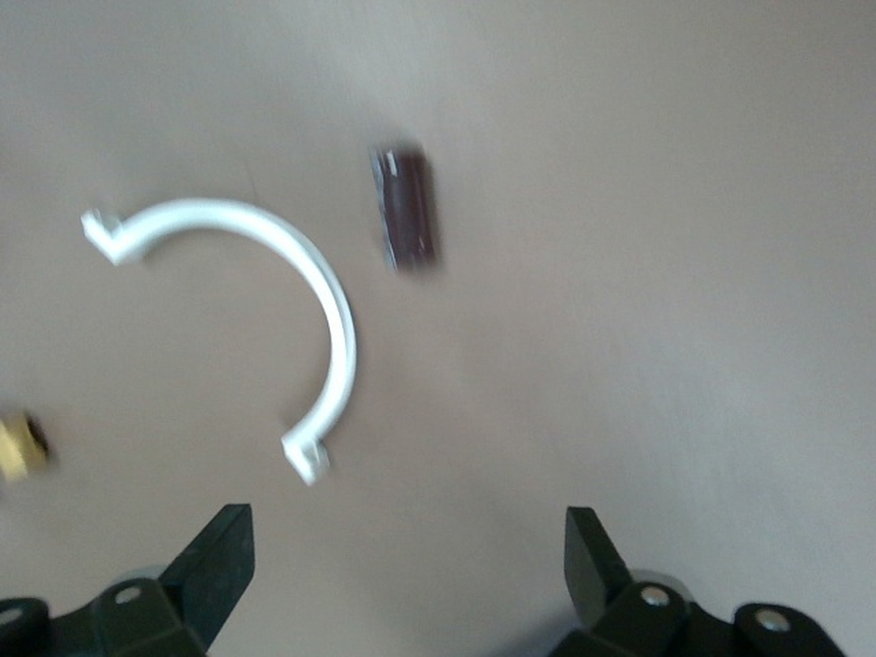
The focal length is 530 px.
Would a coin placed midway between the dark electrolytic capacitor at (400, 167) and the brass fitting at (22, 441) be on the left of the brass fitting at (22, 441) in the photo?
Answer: no
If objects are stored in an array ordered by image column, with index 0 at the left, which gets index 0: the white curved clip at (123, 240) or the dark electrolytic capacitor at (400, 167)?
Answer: the white curved clip
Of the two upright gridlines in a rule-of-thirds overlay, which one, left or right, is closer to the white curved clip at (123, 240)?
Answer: left
